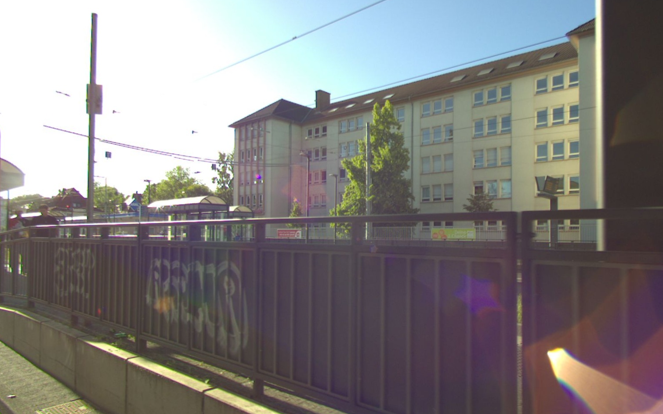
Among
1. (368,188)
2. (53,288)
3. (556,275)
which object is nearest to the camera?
(53,288)

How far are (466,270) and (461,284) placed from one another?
669cm

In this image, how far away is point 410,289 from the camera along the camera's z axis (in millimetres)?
10298

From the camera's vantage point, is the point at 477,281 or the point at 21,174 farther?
the point at 21,174

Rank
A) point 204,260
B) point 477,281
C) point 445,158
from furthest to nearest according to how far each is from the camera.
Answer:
point 445,158
point 204,260
point 477,281

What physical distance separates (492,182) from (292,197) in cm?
2830

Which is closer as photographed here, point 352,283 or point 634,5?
point 634,5

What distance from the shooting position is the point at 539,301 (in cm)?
895

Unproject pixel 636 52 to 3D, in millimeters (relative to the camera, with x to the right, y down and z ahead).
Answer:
(1013, -497, 1466)

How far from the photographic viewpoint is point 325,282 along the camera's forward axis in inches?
501

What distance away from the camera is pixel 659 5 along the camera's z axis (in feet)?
4.62

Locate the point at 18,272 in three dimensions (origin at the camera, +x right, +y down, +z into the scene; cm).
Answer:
(-388, 80, 544)

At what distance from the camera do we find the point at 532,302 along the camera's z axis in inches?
350

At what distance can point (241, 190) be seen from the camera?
64468 mm

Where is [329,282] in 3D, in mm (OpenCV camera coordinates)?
(-48, 2132, 12615)

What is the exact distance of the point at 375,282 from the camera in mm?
13049

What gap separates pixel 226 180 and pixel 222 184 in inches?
33.2

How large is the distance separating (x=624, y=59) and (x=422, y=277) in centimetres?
1092

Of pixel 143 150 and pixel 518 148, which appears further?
pixel 518 148

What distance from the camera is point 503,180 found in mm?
44631

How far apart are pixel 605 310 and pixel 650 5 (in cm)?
796

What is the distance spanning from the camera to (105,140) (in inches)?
951

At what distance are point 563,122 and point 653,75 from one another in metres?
50.8
